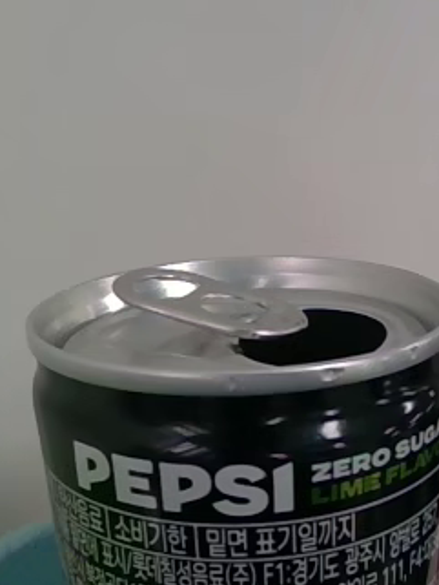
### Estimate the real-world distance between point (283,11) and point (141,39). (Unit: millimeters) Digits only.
58

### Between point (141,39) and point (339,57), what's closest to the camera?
point (141,39)

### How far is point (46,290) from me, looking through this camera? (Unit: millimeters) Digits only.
283

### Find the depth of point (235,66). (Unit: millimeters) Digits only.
266

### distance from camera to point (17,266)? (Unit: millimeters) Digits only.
267

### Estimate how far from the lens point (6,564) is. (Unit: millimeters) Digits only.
188

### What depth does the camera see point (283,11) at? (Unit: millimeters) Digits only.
263

